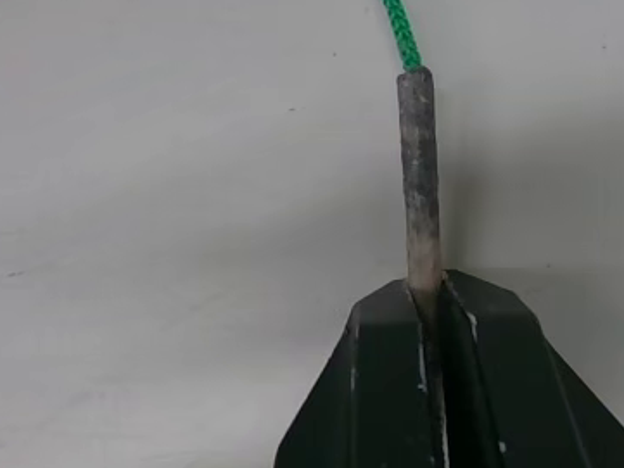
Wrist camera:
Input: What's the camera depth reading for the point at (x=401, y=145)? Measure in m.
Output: That's 0.094 m.
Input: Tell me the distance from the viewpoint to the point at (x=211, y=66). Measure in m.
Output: That's 0.102 m.
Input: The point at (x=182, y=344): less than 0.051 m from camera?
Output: No.
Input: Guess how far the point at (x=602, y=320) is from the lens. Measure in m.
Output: Estimated at 0.095 m.
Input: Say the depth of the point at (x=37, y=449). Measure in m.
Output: Estimated at 0.114 m.
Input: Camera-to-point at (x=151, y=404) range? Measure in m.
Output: Estimated at 0.110 m.
